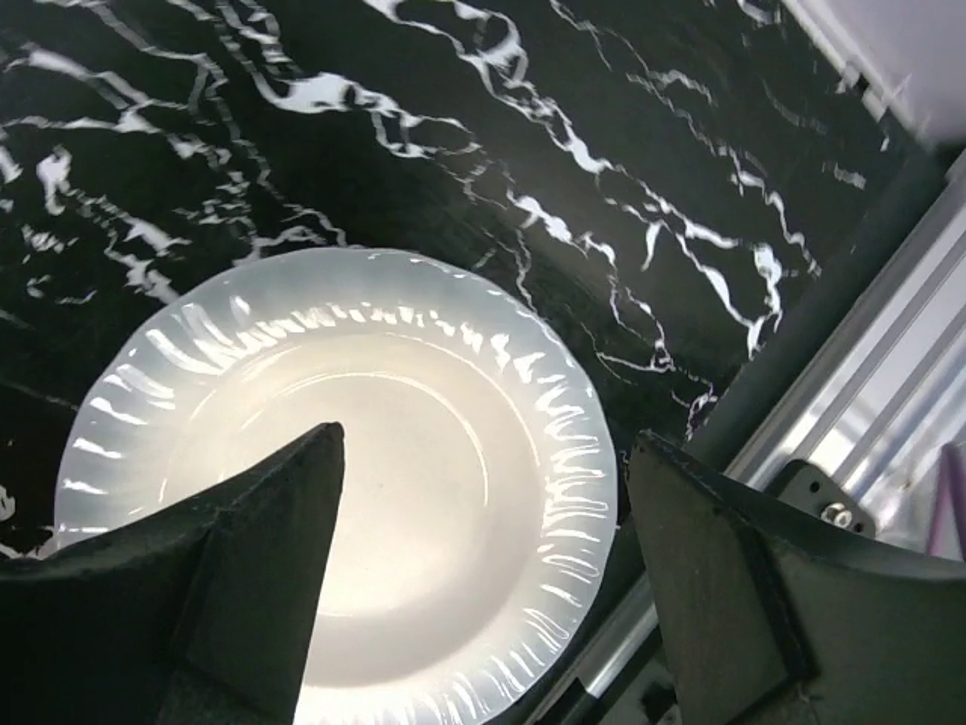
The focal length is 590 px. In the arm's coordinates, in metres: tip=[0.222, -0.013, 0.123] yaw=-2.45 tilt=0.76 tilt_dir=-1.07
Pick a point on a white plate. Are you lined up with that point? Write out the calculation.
White plate: pixel (477, 509)
Spot straight below the gripper: (444, 385)
Gap right in the picture ≈ 0.014 m
Gap up in the picture ≈ -0.058 m
Picture right, in the arm's axes = (cos(yaw), sin(yaw)) = (cos(-2.45), sin(-2.45)) = (-0.770, -0.638)
Picture up, in the arm's axes = (-sin(yaw), cos(yaw)) = (0.638, -0.770)
Move = gap right * picture right + gap up * picture up = 0.014 * (-0.770, -0.638) + (-0.058) * (0.638, -0.770) = (-0.048, 0.036) m
New position = tip + move = (0.222, -0.013) + (-0.048, 0.036) = (0.174, 0.023) m
Distance to move = sqrt((-0.048)^2 + 0.036^2) = 0.060 m
Lined up (within 0.02 m)? 0.060 >= 0.02, so no
